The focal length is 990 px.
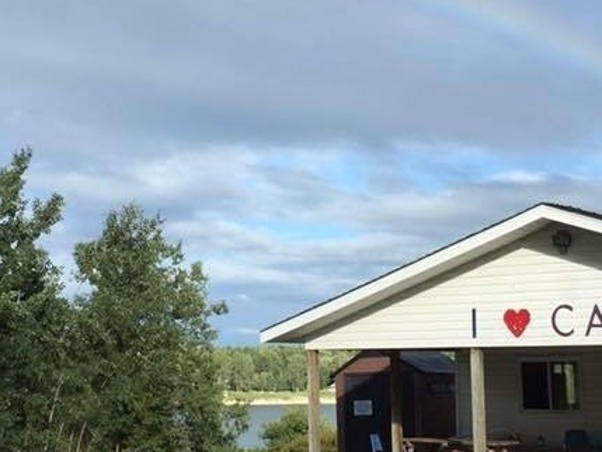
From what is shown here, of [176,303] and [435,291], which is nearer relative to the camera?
[435,291]

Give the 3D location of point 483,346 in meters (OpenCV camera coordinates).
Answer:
(2.80, 1.83, 15.20)

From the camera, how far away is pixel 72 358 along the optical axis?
2543 centimetres

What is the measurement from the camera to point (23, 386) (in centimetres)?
2412

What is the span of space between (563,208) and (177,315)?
14.4 m

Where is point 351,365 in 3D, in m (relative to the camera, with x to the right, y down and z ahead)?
(1.20, 3.28, 23.53)

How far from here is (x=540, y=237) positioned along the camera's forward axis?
14.9 meters

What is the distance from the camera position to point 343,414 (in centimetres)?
2301

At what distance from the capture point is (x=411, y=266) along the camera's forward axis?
15.5 meters

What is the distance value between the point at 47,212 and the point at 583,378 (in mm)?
14910

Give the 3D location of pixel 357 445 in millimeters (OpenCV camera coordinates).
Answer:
(1284, 4970, 22764)

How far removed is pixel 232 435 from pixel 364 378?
5784 millimetres

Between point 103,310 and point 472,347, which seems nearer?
point 472,347

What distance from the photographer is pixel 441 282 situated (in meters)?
15.9

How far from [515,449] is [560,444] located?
2.67 feet

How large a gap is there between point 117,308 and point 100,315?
0.47m

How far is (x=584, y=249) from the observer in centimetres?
1442

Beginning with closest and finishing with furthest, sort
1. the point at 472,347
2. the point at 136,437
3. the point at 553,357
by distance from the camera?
1. the point at 472,347
2. the point at 553,357
3. the point at 136,437

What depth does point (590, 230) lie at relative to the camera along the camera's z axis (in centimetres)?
1385

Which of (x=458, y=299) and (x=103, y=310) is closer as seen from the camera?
(x=458, y=299)

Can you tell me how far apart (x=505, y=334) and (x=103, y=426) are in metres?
13.1

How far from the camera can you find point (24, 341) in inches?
950

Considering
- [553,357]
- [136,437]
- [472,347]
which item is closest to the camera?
[472,347]
